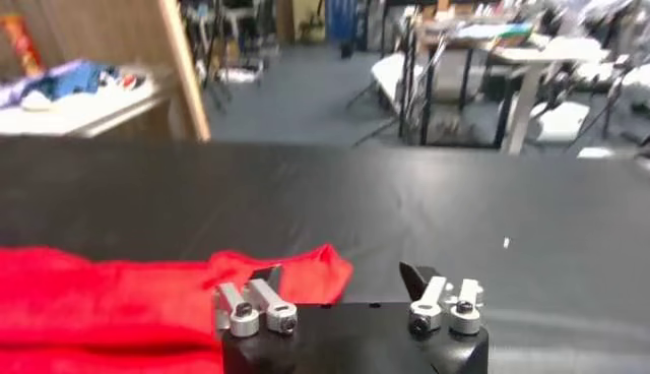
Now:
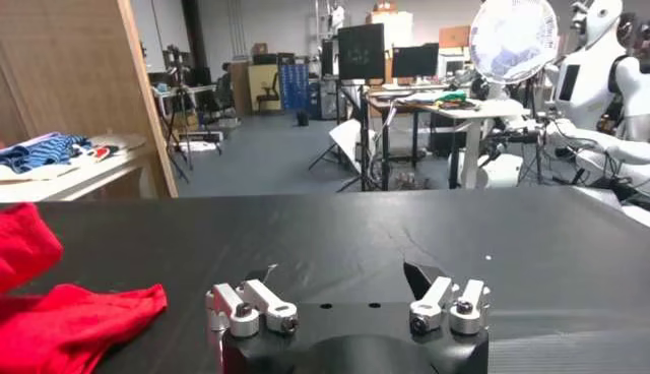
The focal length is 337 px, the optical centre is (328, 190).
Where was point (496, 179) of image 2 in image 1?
[551, 131]
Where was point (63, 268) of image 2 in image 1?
[70, 209]
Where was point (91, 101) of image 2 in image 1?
[122, 25]
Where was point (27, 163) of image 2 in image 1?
[58, 90]
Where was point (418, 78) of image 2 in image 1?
[480, 5]
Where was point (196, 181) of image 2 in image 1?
[232, 114]
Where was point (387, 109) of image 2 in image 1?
[435, 45]
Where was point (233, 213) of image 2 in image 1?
[242, 162]
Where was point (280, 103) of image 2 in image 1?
[325, 31]
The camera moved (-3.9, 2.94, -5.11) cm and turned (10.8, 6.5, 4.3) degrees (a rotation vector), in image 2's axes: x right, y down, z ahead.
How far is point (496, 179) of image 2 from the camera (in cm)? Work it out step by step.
Match in image 1: (551, 131)
Lens distortion: small
With the camera's turn undone = (551, 131) rotated by (-10.8, -6.5, -4.3) degrees = (494, 183)
Parallax in y = 183 - 179 = 4 px, too small to triangulate
Estimated depth ≈ 257.6 cm
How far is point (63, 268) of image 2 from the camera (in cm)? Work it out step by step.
Match in image 1: (70, 209)
Lens distortion: small
With the camera's turn undone = (70, 209) rotated by (-10.8, -6.5, -4.3) degrees = (-3, 304)
Parallax in x = -3 - 63 = -66 px
Pixels from centre = -3 - 328 = -331 px
Depth = (focal length · move right - pixels from centre · move ahead) / parallax = (337 · (-3.9) - (-331) · (-5.11)) / (-66) = (-1314.3 - 1691.41) / (-66) = -3005.71 / (-66) = 45.5 cm
